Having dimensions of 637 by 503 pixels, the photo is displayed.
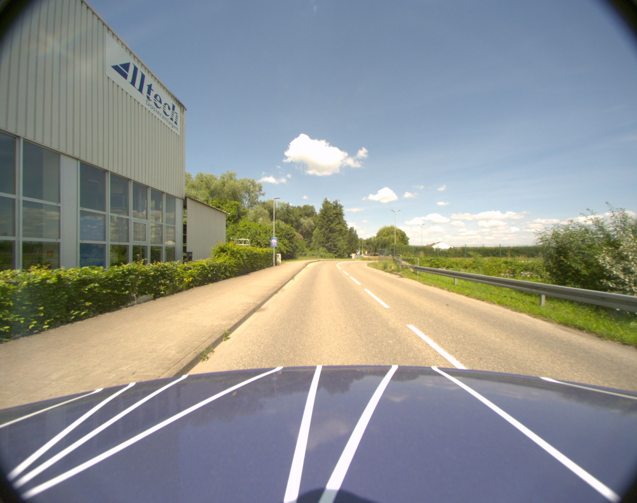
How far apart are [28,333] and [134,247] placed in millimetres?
6513

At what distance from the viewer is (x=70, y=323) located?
13.4 ft

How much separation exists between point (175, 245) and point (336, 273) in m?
10.4

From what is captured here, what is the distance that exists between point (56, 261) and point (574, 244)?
1488 cm

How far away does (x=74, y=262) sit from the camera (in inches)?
270

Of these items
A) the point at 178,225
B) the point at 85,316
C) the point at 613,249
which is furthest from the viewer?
the point at 178,225

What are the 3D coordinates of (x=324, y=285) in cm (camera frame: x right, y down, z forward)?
(25, 158, 1127)

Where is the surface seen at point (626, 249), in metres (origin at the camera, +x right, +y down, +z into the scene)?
(7.01, -0.11, 5.12)

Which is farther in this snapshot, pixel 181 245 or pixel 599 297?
pixel 181 245

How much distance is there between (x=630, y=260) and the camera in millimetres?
4819

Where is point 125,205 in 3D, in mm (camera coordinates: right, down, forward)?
(-8323, -2075, 9601)

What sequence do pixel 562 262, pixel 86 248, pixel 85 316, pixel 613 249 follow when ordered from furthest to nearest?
pixel 86 248 → pixel 562 262 → pixel 613 249 → pixel 85 316

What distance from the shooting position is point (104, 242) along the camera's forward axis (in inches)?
306

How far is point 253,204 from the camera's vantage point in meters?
53.4

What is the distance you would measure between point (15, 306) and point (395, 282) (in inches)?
499

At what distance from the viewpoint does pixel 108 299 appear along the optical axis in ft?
16.1

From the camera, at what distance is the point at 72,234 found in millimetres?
6844

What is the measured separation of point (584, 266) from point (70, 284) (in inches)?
490

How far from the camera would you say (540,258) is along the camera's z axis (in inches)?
274

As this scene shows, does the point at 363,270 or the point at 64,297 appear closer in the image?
the point at 64,297

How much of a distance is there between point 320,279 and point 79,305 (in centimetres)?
1039

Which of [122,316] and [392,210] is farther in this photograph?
[392,210]

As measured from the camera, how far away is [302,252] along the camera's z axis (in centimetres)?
5482
